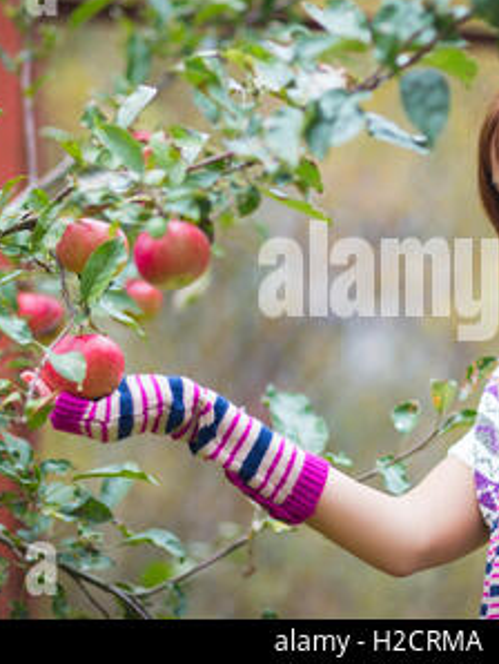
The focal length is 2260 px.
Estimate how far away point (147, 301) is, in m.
2.70
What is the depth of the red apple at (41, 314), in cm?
268.5
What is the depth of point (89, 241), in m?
2.32
